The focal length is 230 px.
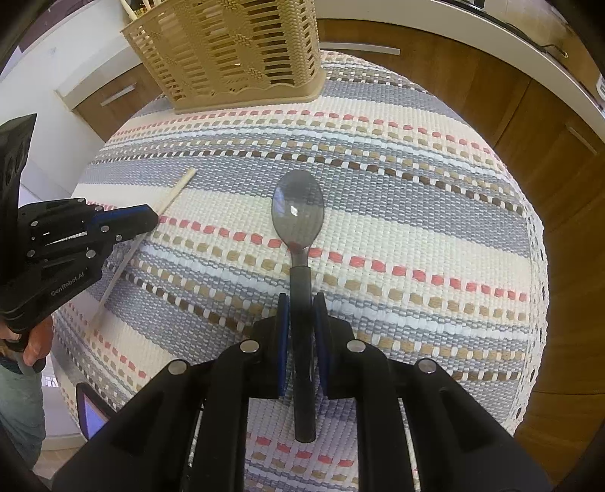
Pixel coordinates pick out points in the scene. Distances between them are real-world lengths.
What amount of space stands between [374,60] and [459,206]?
0.252m

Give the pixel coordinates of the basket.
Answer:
(230,49)

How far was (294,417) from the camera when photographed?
0.105 meters

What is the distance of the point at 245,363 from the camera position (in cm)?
7.0

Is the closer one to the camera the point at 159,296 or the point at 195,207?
the point at 159,296

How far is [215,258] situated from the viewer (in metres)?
0.151

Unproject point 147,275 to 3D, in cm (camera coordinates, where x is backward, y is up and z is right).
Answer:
(-15.6, -2.3, -12.4)

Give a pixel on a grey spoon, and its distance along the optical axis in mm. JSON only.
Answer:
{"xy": [298, 215], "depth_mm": 147}

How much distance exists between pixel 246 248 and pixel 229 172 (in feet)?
0.230

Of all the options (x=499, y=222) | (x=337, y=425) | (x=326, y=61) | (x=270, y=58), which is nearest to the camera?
(x=337, y=425)

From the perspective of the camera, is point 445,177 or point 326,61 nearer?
point 445,177

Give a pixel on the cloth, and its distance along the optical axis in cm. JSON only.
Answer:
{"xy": [416, 211], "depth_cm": 14.1}

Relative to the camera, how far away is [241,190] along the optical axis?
0.548ft

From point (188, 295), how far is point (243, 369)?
0.098 metres

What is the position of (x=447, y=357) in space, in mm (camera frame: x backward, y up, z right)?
(-108, -66, 87)

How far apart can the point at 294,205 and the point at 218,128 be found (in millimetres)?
130

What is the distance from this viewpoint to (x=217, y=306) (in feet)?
0.458

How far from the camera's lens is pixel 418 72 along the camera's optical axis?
0.235m

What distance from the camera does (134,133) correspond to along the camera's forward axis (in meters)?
0.241

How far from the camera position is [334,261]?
0.454ft
